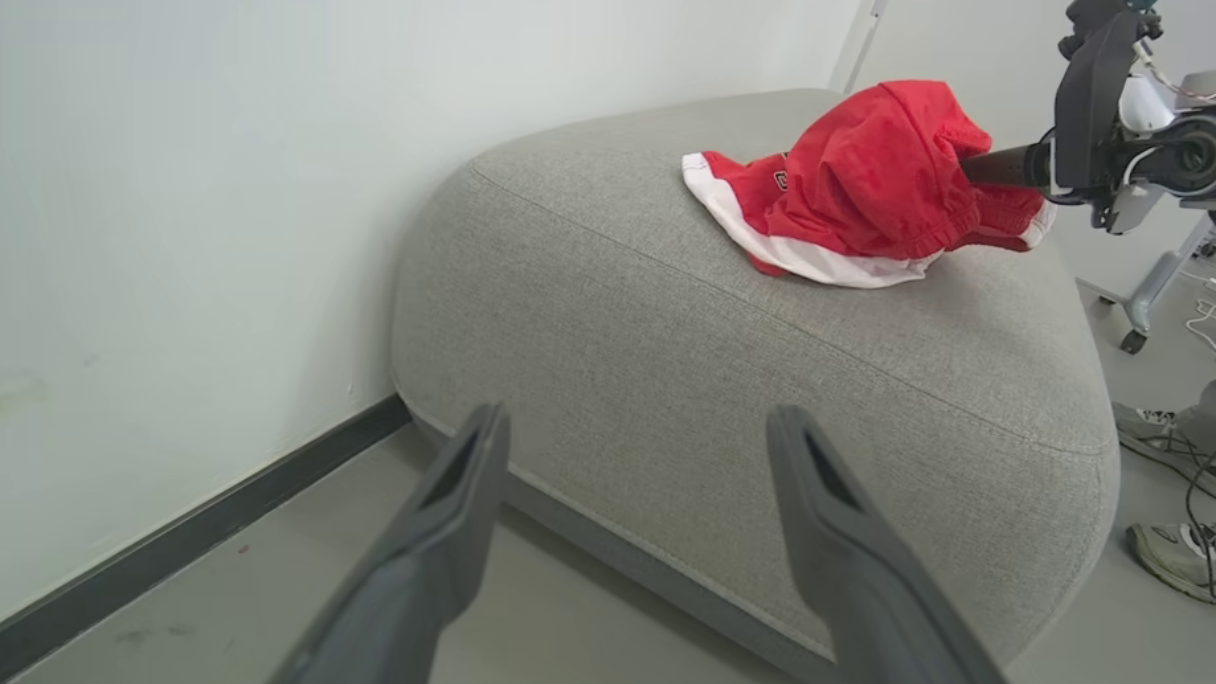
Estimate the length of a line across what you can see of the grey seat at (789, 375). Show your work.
Physical size: about 54.5 cm
Endpoints: (460, 168), (1095, 567)
Size in pixels = sqrt((1095 - 460)^2 + (567 - 168)^2) = 750 px
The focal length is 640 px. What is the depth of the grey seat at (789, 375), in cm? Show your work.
Distance from the camera = focal length * physical size / size in pixels = 640 * 54.5 / 750 = 46.5 cm
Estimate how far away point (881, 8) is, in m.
1.569
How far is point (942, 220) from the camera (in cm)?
41.5
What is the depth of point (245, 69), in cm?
37.4
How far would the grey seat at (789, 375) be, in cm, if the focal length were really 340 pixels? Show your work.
Distance from the camera = focal length * physical size / size in pixels = 340 * 54.5 / 750 = 24.7 cm
